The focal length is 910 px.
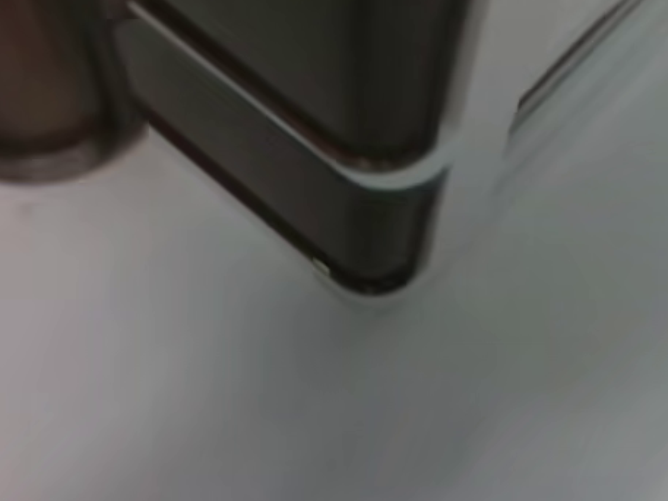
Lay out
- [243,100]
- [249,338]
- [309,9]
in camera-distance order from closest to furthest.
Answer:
[309,9] → [243,100] → [249,338]

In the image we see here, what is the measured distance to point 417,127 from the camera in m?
0.213

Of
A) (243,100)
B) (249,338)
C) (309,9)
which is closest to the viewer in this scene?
(309,9)

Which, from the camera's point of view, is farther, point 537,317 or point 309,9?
point 537,317

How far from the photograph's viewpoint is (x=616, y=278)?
34.2 cm

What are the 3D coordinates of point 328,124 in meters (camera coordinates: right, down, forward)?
(-0.001, -0.031, 0.222)

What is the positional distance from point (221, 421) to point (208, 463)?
15 millimetres

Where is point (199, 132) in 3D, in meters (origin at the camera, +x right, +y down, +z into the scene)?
(-0.046, -0.040, 0.309)

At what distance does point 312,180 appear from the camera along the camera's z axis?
0.856 feet

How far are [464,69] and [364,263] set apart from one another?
0.114m

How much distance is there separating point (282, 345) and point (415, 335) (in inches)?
1.92

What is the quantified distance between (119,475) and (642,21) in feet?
0.830

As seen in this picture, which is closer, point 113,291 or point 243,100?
point 243,100

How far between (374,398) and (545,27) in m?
0.155

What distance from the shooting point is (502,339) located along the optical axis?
33.4cm

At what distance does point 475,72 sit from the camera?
20.1 cm

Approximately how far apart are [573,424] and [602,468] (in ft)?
0.060

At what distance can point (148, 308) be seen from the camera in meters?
0.328

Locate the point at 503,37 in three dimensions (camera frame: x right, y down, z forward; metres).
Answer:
(0.037, -0.046, 0.199)

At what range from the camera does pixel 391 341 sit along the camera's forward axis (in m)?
0.331

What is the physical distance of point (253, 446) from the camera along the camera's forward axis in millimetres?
320

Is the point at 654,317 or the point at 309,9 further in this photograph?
the point at 654,317

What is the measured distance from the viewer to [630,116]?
0.357m
